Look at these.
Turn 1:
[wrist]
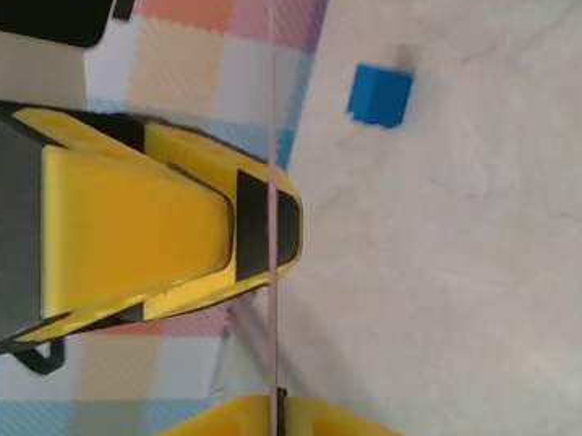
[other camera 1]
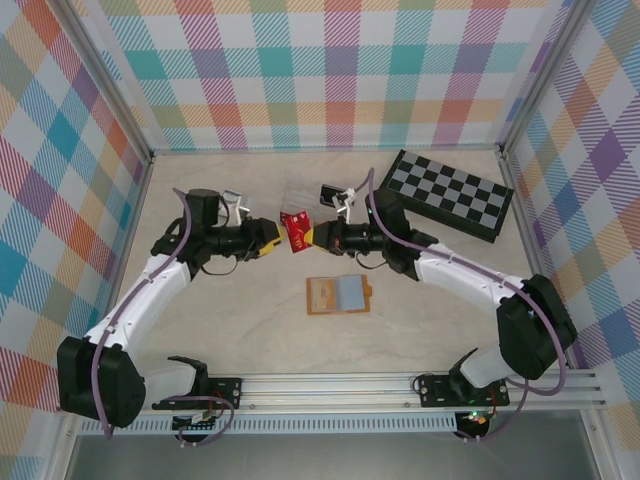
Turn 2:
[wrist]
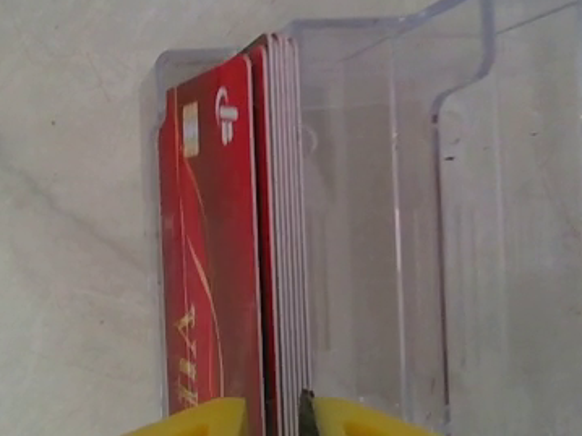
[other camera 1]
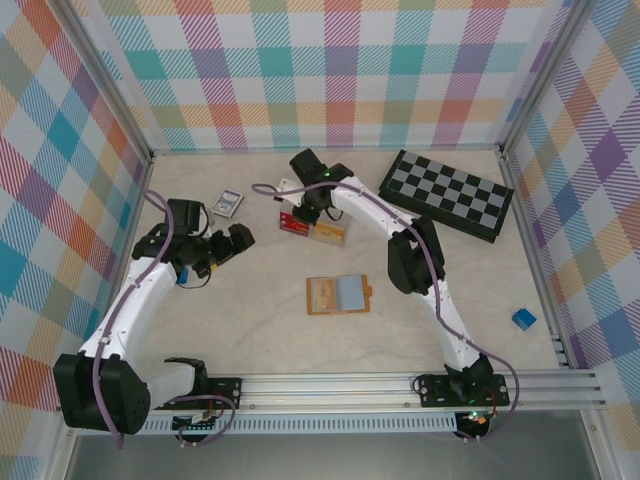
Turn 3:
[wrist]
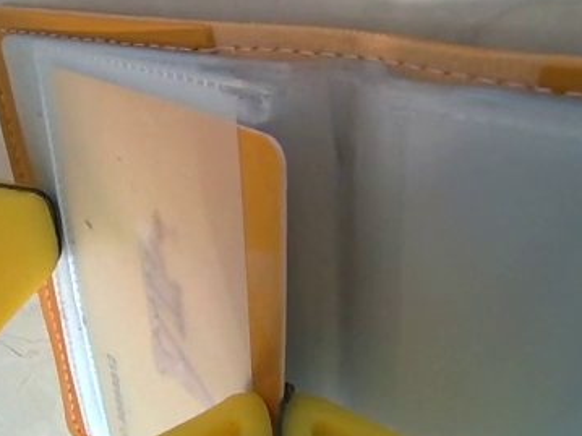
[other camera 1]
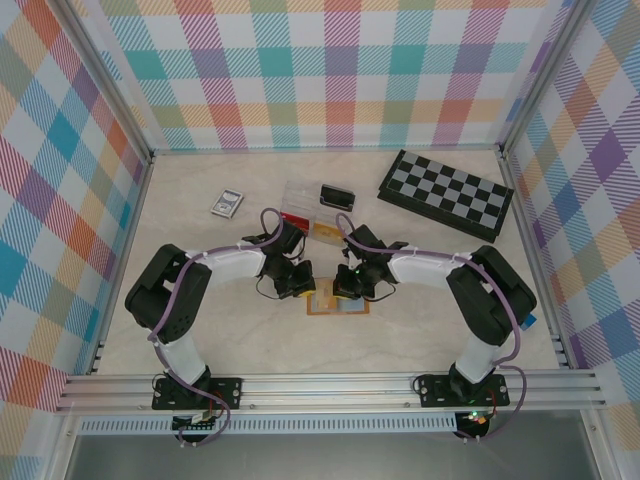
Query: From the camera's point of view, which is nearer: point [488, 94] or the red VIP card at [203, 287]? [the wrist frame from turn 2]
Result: The red VIP card at [203, 287] is nearer the lens.
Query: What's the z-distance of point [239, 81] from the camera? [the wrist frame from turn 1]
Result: Maybe 66.0 centimetres.
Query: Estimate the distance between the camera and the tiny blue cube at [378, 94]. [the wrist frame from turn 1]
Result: Its depth is about 46.1 centimetres.
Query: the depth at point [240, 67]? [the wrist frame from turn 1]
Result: Depth: 65.5 centimetres.
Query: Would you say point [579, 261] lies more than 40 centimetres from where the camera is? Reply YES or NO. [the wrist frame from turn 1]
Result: NO
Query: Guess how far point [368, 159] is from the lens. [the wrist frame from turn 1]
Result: 51.0 centimetres.
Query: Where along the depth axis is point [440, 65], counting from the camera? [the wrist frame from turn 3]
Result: I'd say 7.4 centimetres.
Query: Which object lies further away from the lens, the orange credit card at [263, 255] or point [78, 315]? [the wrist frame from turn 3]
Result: Probably point [78, 315].
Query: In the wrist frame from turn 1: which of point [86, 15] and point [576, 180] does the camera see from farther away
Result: The more distant is point [576, 180].
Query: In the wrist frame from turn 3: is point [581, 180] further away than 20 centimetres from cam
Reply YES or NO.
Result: NO
